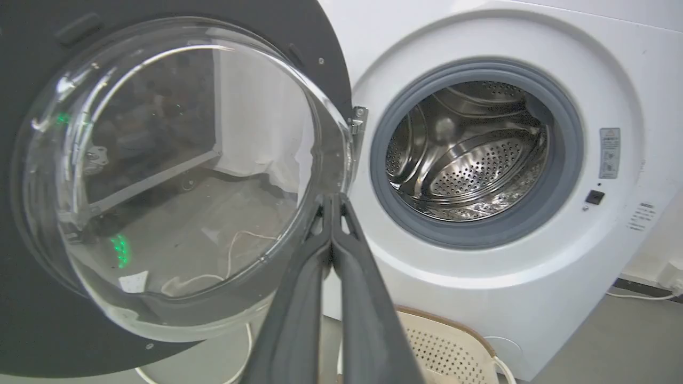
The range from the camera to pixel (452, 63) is 40 cm.
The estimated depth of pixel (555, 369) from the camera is 65 cm.
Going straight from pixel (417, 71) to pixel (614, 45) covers 26 cm.
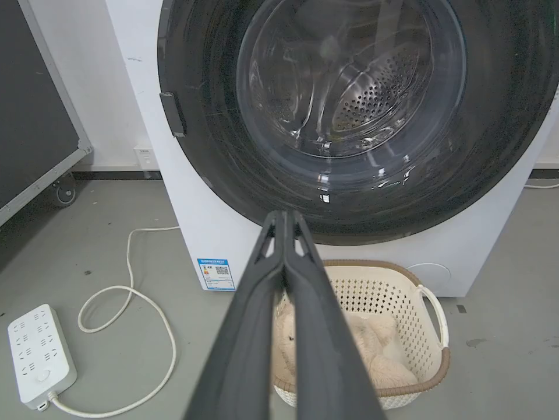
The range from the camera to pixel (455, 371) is 54 cm.
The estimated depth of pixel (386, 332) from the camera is 57 cm.
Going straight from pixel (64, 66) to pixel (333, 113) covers 104 cm.
